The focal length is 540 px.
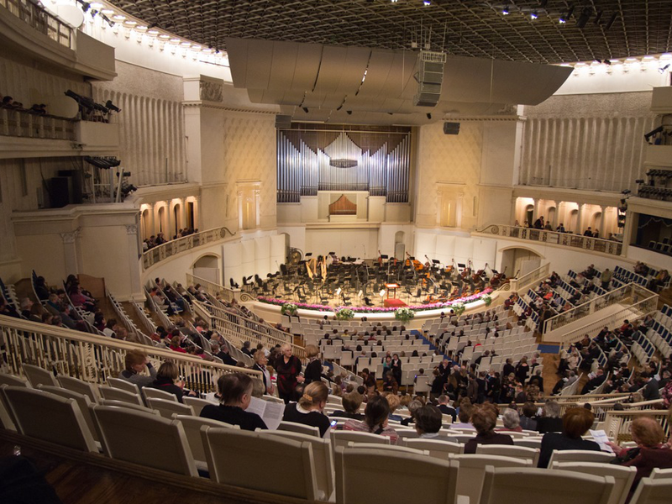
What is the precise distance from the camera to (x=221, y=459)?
299 cm

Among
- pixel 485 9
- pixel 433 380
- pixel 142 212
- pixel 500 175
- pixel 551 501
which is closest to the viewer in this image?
pixel 551 501

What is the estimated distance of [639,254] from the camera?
70.3 ft

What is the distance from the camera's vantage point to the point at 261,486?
2.95 metres

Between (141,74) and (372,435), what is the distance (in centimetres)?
2080

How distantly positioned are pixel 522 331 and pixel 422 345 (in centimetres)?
361

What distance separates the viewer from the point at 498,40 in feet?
71.8

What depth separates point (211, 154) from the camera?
2509 centimetres

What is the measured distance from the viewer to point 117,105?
19.6 metres

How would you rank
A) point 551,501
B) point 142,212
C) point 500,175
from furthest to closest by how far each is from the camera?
point 500,175 → point 142,212 → point 551,501

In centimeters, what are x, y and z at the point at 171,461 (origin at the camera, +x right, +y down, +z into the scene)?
(-93, 119, 310)

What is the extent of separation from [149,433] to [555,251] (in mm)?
25211

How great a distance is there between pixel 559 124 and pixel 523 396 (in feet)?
68.1

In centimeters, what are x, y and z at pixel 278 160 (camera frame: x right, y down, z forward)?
(-317, -508, 3009)

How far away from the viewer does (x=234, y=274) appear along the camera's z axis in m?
26.2

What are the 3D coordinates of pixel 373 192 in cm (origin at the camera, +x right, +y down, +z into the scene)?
(224, -354, 3247)

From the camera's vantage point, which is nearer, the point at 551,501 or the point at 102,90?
the point at 551,501

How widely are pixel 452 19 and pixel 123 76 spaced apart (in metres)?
12.0

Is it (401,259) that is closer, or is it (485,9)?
(485,9)

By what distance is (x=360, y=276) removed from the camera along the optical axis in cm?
2458

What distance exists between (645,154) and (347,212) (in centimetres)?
1565

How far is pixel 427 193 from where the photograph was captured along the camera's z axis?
102 feet

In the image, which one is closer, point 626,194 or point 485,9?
point 485,9
